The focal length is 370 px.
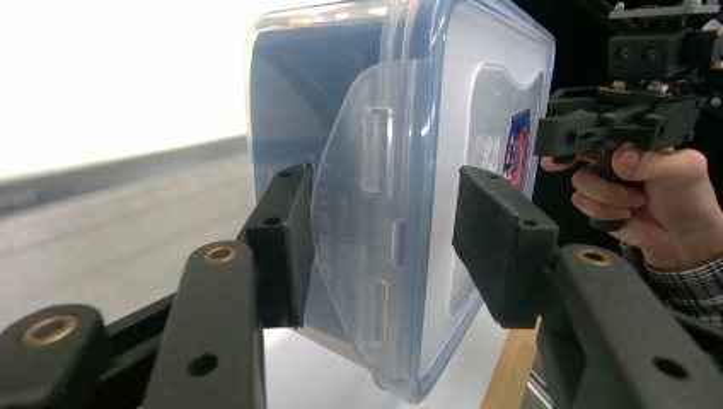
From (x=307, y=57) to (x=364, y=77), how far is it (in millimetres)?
30

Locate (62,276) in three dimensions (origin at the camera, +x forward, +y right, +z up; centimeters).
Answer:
(25.5, -20.8, -5.0)

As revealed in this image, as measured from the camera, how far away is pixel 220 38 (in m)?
0.478

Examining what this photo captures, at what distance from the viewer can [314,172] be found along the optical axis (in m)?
0.141

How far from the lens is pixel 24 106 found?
0.329 metres

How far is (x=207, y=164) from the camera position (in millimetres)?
392

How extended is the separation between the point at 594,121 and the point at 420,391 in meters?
0.182

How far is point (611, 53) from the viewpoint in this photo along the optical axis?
0.841ft

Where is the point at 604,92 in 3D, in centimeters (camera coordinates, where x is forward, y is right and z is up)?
(26.1, 17.3, 8.0)

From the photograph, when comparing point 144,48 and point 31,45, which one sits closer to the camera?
point 31,45

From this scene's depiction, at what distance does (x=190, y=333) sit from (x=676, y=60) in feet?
0.997

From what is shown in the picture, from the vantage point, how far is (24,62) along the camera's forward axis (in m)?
0.347

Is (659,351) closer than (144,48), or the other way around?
(659,351)

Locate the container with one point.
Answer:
[444, 128]

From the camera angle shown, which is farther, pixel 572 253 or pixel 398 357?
pixel 398 357

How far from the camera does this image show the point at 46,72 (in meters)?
0.356

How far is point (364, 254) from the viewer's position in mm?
135

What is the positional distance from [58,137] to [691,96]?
492mm
